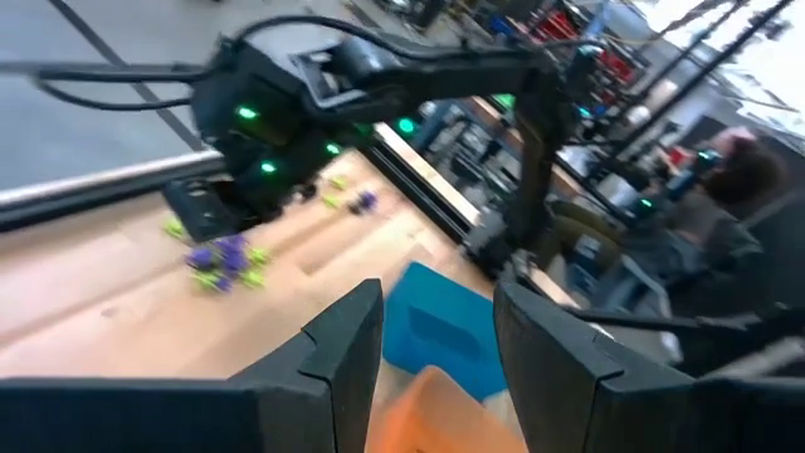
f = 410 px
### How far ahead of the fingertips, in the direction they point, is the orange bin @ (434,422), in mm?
260

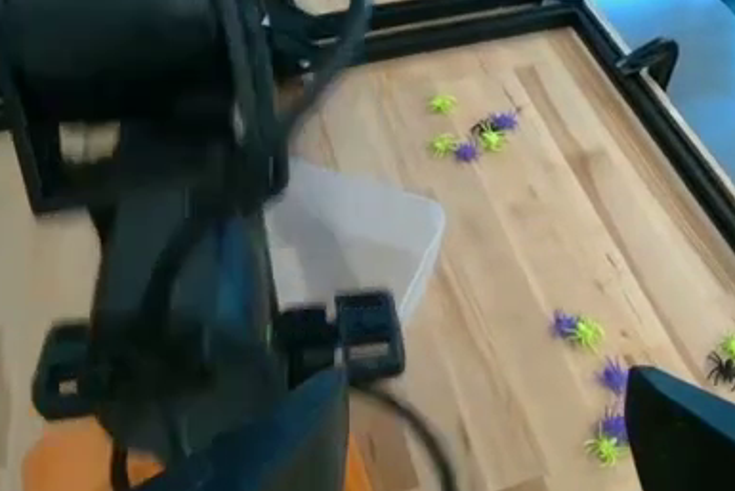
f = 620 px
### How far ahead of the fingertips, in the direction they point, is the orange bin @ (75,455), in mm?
223

